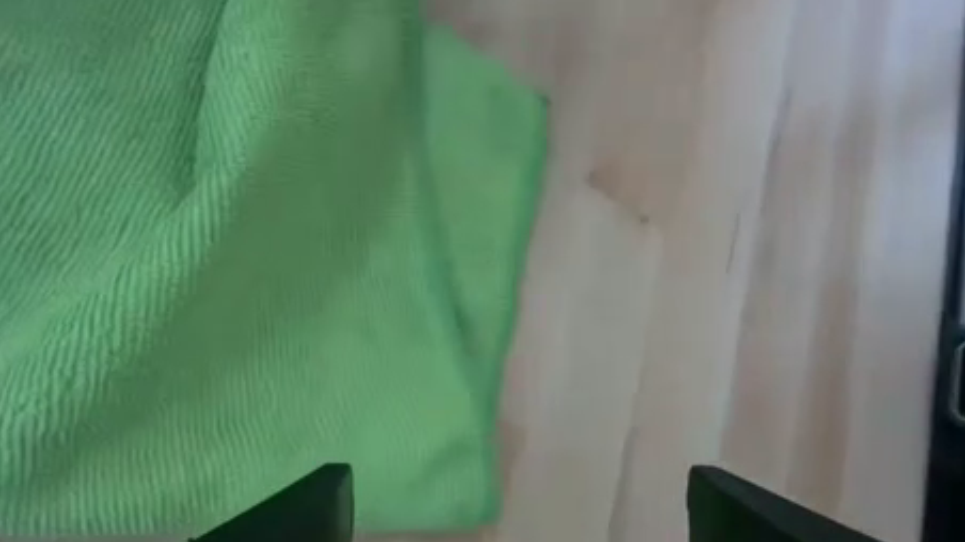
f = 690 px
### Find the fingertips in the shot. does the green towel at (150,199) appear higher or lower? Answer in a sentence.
In the shot, the green towel at (150,199) appears higher than the fingertips.

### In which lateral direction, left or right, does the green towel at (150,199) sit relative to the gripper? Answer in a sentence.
To grasp the green towel at (150,199), the jaws have to slide left.

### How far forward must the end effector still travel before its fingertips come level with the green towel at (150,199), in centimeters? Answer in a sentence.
The green towel at (150,199) lies ahead of the gripper tips, along the gripper axis, by 8.9 centimeters.

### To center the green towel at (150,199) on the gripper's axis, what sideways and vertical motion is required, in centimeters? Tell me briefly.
The gripper should go 9.2 centimeters left and 3.7 centimeters up.

